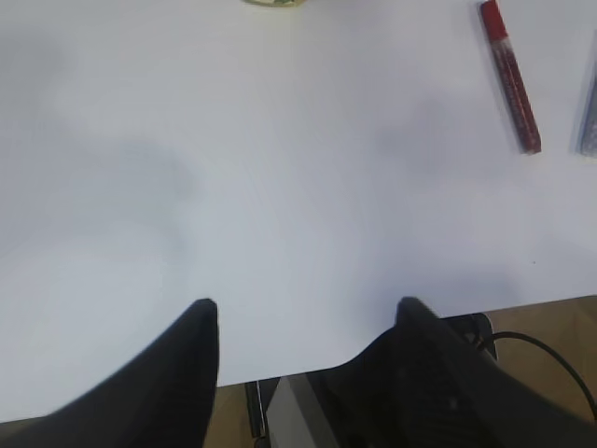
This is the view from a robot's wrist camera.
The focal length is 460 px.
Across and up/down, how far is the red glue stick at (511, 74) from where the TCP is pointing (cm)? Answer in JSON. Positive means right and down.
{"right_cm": 17.0, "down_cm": -4.0}
